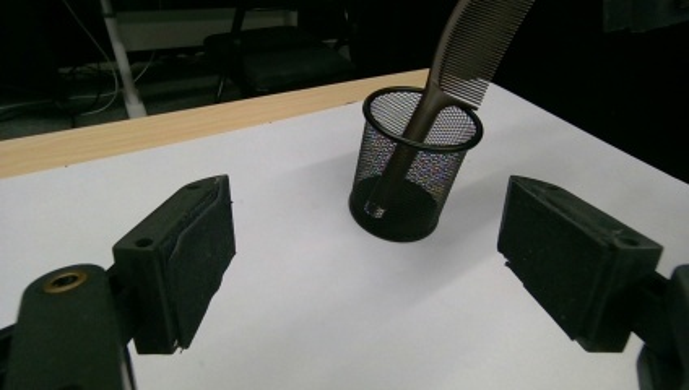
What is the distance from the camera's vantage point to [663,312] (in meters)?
0.065

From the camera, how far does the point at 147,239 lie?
69 millimetres

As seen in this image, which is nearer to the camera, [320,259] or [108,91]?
[320,259]

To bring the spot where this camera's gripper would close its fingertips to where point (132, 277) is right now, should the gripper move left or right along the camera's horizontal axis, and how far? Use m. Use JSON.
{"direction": "left", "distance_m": 0.051}

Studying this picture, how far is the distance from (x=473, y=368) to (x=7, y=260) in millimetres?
320

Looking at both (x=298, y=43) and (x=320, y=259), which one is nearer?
(x=320, y=259)

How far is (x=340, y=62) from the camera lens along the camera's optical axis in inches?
45.03

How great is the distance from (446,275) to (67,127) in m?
1.639

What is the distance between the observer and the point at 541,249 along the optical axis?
0.296 feet

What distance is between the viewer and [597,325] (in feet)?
0.245

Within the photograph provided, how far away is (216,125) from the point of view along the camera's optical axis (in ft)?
1.405

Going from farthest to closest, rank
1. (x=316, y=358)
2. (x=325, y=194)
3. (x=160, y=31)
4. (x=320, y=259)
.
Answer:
1. (x=160, y=31)
2. (x=325, y=194)
3. (x=320, y=259)
4. (x=316, y=358)

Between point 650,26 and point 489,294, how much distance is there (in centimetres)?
19.8

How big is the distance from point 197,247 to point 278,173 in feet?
0.885

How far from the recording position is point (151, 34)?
1.403m

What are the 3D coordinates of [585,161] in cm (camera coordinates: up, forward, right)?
(4.2, 43.8, 30.2)

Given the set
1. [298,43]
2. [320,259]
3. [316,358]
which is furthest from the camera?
[298,43]

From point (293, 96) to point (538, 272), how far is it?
1.518ft

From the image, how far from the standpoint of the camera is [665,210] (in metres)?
0.382

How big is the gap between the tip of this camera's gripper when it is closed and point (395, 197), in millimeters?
160

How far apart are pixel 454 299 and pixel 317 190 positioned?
152 mm

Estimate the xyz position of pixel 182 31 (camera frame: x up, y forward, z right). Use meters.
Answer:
(0.673, 1.438, -0.664)

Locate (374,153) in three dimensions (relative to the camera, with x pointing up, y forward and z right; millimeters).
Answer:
(31, 259, 22)

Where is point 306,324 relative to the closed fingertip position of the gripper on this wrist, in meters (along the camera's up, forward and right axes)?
(-0.083, 0.121, -0.035)

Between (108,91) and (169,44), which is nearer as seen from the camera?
(169,44)

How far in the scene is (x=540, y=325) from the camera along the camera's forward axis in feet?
0.836

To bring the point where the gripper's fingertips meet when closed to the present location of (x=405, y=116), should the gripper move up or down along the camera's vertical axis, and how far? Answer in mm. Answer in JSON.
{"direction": "up", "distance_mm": 71}
